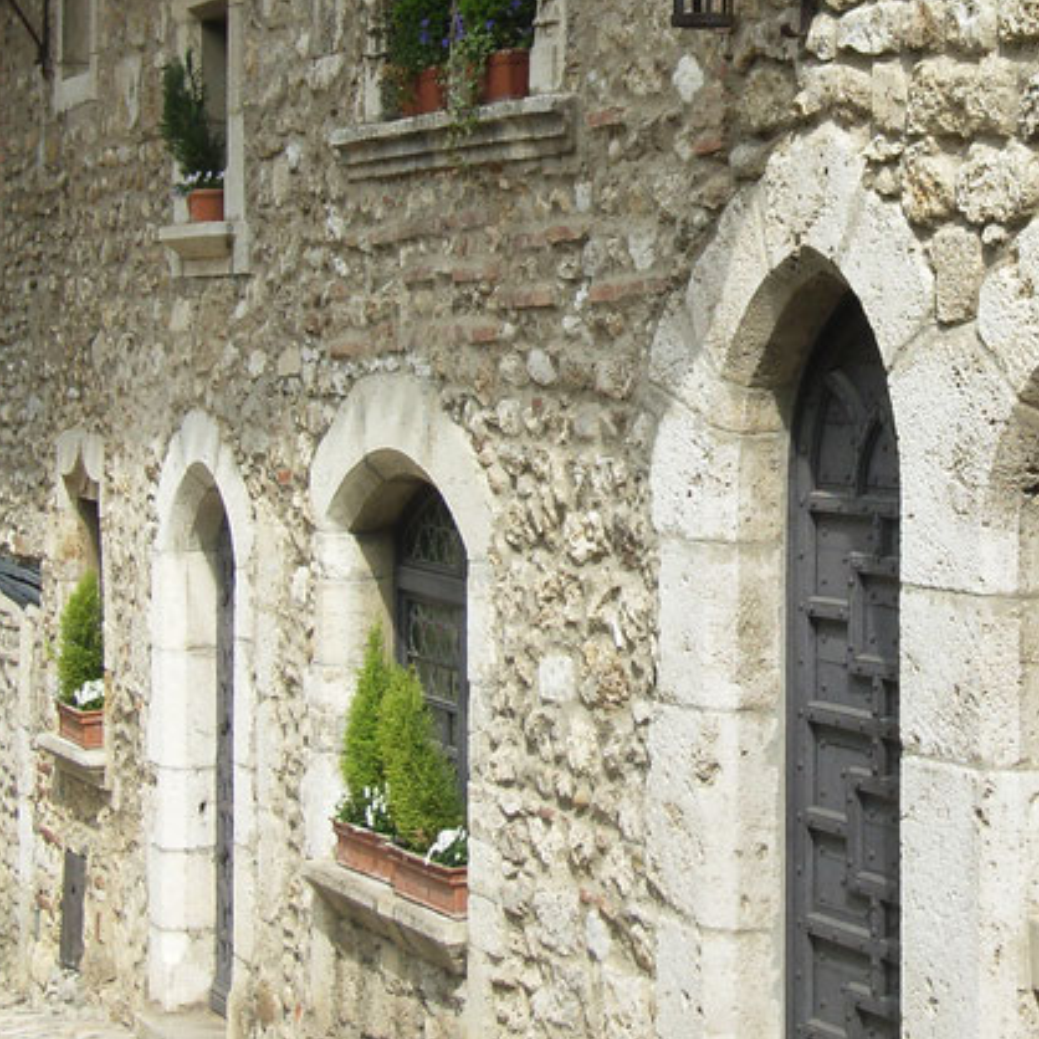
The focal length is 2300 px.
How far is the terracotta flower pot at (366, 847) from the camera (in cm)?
713.9
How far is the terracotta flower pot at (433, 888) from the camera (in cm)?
664.5
